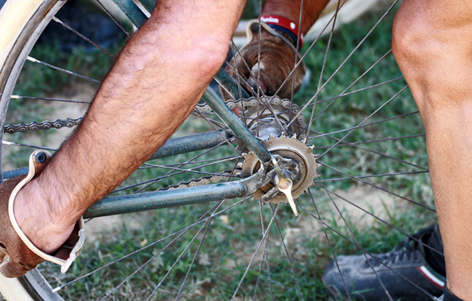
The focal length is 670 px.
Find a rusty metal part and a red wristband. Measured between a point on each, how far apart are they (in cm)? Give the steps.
Rusty metal part: at (288, 155), depth ≈ 72.7 cm
Red wristband: at (283, 24), depth ≈ 84.0 cm
Difference in the image plane ≈ 16.5 cm
Depth difference = 84.0 - 72.7 = 11.3 cm
Straight-line distance = √(difference in the image plane² + depth difference²) = √(16.5² + 11.3²) = 20.0 cm
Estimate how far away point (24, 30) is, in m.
0.65
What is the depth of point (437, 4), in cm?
62.6
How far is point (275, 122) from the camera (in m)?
0.76
